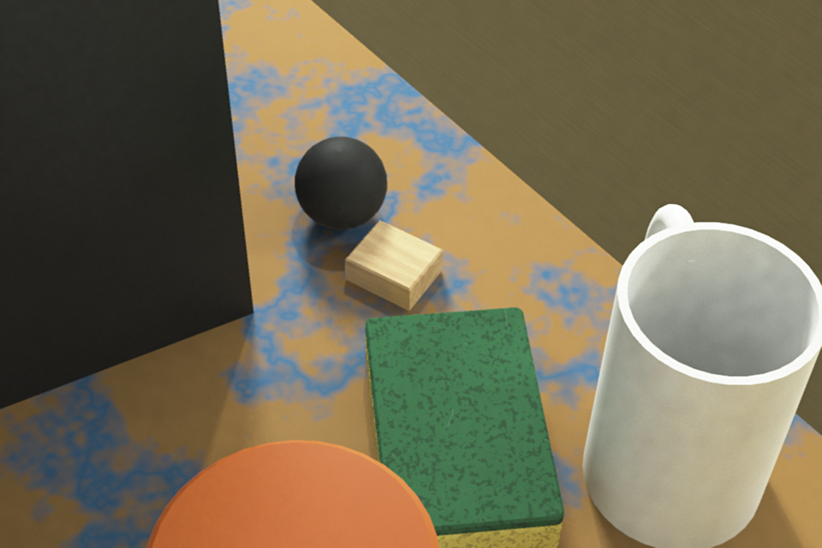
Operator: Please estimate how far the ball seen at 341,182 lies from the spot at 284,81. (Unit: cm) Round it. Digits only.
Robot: 11
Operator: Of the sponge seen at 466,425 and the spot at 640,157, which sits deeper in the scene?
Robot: spot at 640,157
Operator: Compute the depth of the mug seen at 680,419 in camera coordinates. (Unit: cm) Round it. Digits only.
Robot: 45
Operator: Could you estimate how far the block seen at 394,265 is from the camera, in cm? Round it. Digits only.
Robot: 57
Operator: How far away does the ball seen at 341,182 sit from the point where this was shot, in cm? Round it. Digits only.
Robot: 57
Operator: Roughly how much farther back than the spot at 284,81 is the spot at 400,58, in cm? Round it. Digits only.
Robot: 51
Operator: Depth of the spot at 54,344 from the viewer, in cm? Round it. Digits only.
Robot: 53
